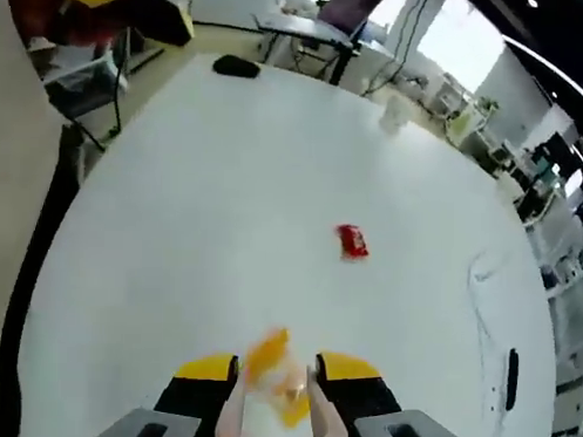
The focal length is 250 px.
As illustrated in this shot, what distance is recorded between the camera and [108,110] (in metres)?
1.345

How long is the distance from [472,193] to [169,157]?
677 millimetres

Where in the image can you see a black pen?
[510, 377]

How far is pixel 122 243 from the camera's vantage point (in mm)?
194

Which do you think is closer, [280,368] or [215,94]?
[280,368]

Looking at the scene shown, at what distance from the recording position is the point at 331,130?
0.420m

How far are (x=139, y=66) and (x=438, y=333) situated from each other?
2.806 metres

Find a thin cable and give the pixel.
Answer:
[476,279]

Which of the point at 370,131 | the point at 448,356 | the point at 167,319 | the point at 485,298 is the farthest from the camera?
the point at 370,131

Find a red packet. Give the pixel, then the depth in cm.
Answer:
[352, 241], 26.7 cm

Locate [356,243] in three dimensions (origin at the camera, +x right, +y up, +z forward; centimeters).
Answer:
(7.1, -2.6, 26.6)

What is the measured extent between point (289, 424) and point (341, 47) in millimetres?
791

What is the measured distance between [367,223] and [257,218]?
14.4 centimetres

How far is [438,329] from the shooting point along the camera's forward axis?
0.829 ft

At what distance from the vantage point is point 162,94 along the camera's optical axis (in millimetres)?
347

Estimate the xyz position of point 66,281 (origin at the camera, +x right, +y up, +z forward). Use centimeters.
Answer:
(-20.5, -5.3, 15.1)

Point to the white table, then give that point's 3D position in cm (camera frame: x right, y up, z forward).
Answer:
[250, 183], at (-4.7, 4.1, 28.5)

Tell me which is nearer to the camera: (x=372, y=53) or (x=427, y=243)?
(x=427, y=243)

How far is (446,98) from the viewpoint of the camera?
3423mm

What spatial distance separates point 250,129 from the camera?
13.70 inches

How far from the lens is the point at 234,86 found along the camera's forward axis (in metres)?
0.421
